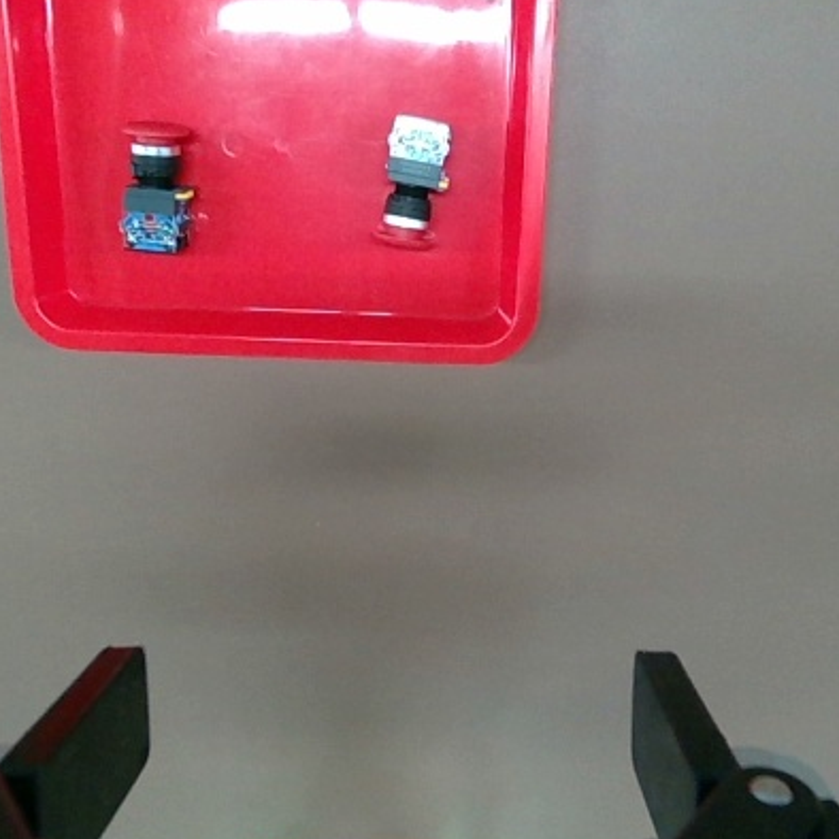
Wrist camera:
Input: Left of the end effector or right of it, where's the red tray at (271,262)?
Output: left
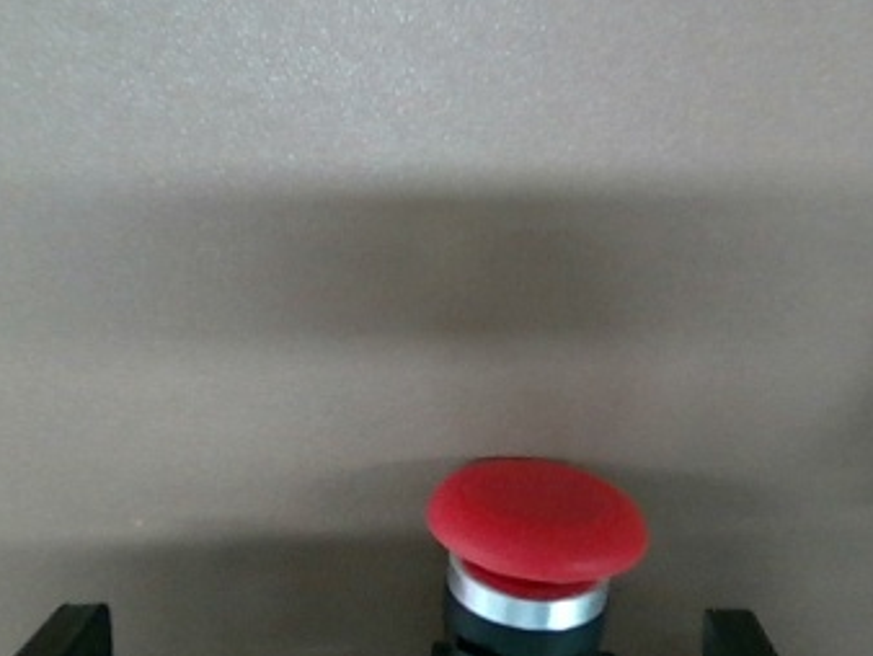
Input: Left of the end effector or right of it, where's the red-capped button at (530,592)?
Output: right
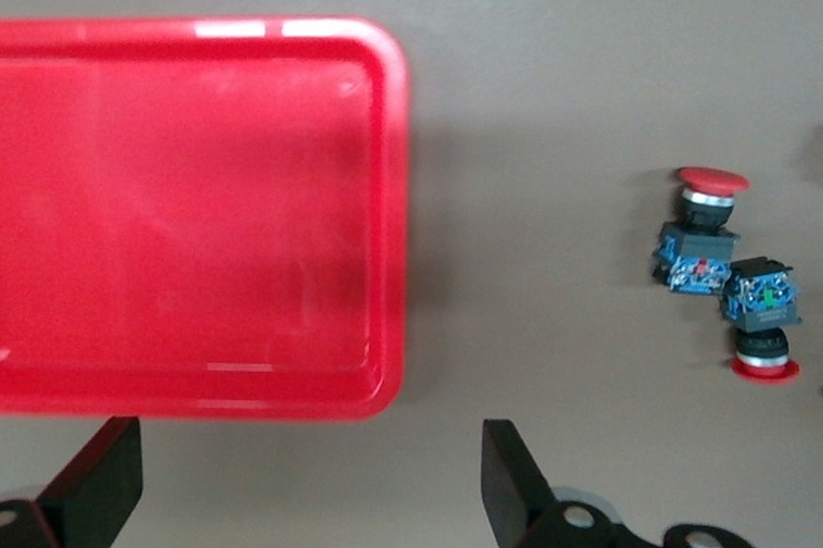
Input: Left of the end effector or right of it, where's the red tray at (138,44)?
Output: left
